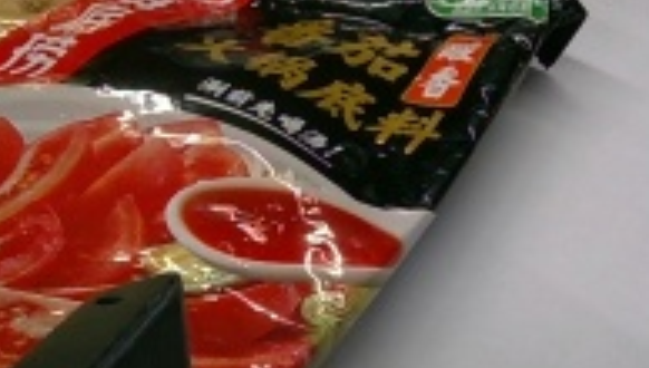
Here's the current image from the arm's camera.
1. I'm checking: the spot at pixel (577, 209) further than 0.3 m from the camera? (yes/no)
No
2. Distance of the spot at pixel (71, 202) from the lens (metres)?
The spot at pixel (71, 202) sits about 0.163 m away.
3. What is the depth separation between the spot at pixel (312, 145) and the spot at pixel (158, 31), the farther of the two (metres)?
0.039 m more distance.
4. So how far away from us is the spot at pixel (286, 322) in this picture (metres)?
That's 0.141 m.
